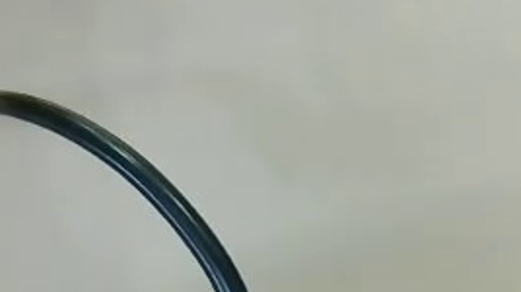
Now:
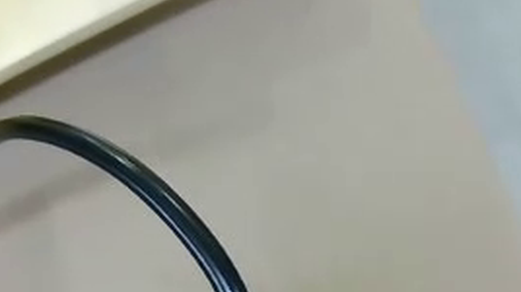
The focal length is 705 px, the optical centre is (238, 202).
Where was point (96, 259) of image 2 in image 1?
[137, 59]
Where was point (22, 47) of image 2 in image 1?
out of view
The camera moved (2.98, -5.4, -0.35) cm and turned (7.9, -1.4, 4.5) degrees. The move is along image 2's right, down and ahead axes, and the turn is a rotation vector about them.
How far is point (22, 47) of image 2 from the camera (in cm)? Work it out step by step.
Same point in image 1: out of view, so can't triangulate
Depth ~ 34.8 cm
